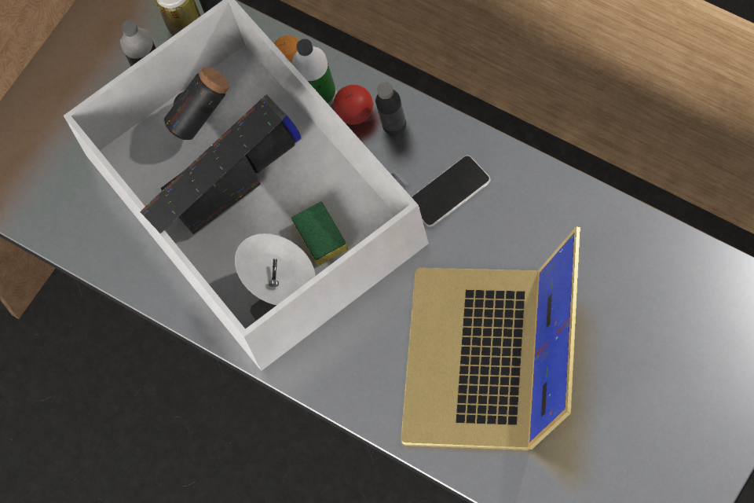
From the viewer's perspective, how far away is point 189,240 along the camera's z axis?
159.71 inches

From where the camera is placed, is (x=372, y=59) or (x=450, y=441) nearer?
(x=450, y=441)

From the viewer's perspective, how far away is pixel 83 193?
4.133 m

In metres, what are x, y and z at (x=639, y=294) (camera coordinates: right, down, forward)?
(0.487, 0.079, 3.888)

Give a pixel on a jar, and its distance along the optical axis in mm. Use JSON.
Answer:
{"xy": [196, 104], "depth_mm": 4041}

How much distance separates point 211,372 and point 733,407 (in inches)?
52.11

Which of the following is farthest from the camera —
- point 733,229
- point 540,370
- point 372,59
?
point 372,59

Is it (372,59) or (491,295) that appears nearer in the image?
(491,295)

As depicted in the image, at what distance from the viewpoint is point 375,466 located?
4.491m

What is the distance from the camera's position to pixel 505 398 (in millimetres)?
3825

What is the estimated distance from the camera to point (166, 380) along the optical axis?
4639 millimetres

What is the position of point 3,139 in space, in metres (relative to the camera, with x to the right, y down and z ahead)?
(-0.750, -0.225, 4.209)

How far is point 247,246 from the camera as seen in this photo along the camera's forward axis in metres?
3.908

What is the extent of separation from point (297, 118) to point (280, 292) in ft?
1.371

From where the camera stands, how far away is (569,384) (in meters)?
3.610

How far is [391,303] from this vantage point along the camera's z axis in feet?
12.952

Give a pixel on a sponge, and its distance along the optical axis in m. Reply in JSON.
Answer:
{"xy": [320, 233], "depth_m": 3.987}

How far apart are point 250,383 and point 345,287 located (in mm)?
779

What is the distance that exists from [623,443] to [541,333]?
0.248 meters
